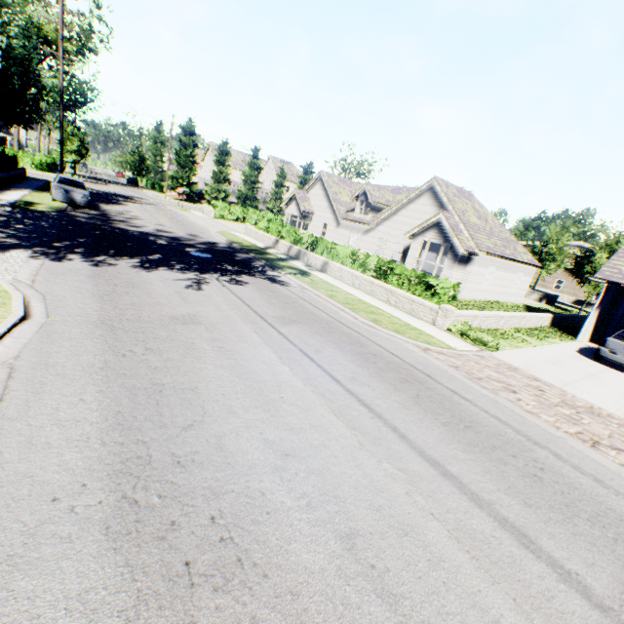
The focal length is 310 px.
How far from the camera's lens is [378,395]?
6.29 metres

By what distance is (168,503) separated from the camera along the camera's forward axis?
318 cm

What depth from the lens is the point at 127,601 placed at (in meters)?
2.39

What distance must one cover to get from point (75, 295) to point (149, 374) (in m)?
3.92

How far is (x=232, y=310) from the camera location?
8945mm

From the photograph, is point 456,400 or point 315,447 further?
point 456,400

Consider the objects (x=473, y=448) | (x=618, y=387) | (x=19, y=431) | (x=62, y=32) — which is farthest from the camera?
(x=62, y=32)

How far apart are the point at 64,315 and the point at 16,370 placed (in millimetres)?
2221

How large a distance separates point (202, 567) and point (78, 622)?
2.83 ft

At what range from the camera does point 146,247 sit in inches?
551

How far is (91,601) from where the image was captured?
2338 mm

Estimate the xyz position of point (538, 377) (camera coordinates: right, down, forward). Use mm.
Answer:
(7039, 2043, 9688)

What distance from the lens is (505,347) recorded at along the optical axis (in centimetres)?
1222

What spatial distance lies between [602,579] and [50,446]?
6.40 m

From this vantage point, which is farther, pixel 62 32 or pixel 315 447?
pixel 62 32

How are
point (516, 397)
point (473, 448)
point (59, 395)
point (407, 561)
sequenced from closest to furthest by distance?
point (407, 561) < point (59, 395) < point (473, 448) < point (516, 397)

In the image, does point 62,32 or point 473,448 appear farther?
point 62,32

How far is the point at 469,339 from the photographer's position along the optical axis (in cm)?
1155

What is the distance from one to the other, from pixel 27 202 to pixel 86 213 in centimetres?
263

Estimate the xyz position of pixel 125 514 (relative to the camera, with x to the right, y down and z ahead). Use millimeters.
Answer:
(-1782, 1931, 2979)

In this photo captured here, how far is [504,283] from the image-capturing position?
81.5ft

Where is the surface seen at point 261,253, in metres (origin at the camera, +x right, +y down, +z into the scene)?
(-3.15, -3.70, 19.58)

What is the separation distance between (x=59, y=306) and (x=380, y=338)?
8.14 m
